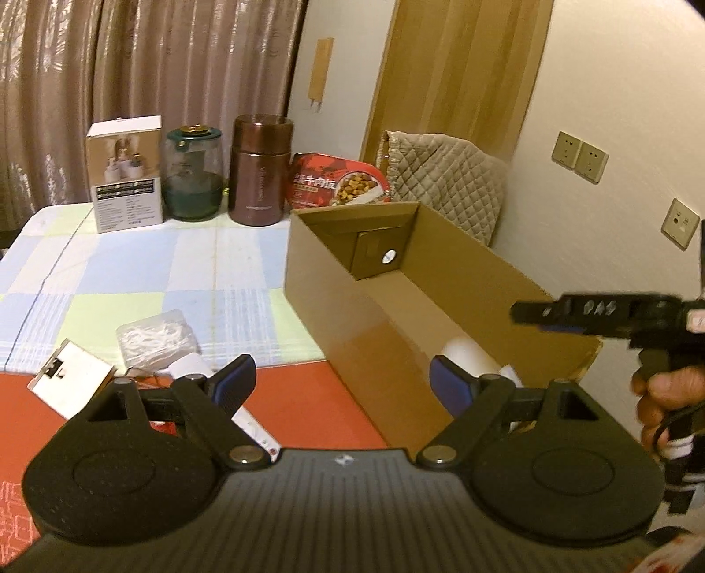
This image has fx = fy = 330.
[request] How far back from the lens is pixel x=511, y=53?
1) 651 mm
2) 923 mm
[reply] 1
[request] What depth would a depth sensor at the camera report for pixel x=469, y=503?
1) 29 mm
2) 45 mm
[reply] 2
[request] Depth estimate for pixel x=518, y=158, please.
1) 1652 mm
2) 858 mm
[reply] 2
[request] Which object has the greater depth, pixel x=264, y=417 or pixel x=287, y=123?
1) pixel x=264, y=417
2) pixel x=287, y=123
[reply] 2
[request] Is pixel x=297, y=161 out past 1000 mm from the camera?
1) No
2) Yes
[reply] 1
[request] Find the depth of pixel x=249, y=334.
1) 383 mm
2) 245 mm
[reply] 1
